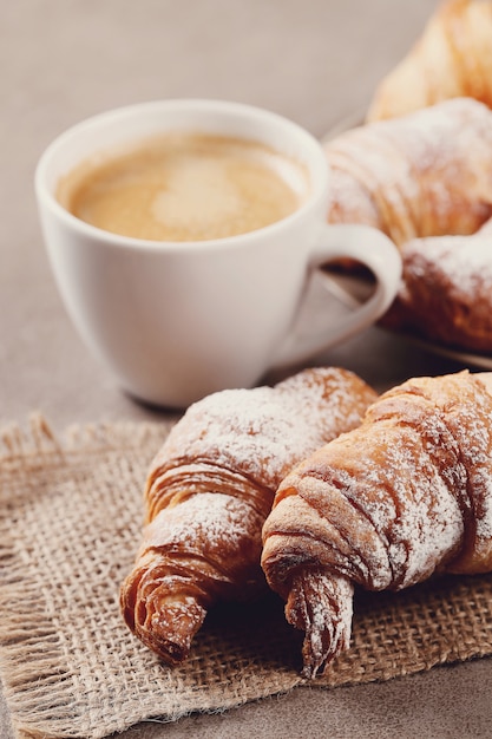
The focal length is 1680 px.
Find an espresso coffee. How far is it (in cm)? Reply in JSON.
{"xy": [187, 189], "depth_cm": 50.7}
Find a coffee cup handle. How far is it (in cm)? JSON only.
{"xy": [358, 316], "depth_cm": 50.3}
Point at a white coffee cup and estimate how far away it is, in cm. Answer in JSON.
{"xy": [209, 280], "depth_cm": 47.1}
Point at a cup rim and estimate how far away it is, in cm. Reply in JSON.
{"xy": [176, 103], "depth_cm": 52.5}
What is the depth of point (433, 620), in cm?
43.2
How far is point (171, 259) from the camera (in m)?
0.464
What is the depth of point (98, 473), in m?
0.480
